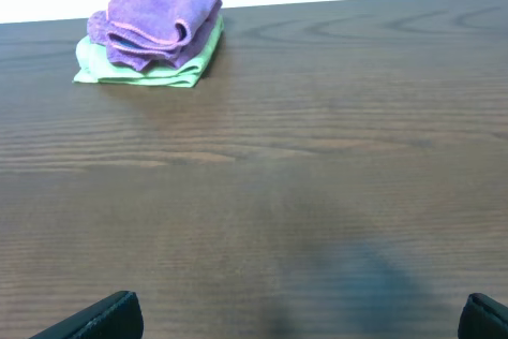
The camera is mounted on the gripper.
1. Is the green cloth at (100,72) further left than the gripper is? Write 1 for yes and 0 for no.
1
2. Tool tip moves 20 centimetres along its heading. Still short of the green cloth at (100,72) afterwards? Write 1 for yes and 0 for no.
1
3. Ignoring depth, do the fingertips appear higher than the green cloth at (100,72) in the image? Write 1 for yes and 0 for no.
0
